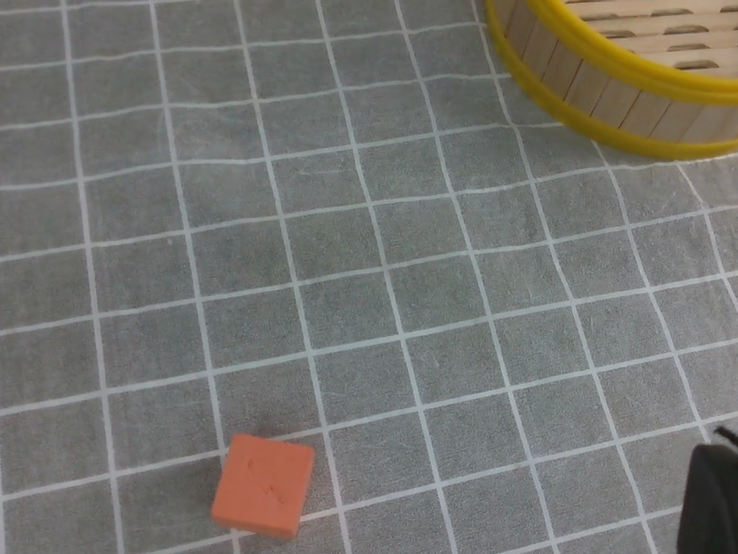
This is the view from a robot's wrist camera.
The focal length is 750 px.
the orange block seen at (262, 486) measured width (millimetres) = 36
